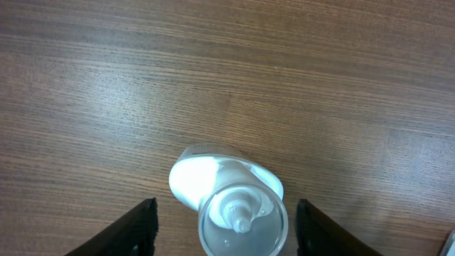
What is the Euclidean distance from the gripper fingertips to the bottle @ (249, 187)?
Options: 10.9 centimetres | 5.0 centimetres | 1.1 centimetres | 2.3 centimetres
2.3 centimetres
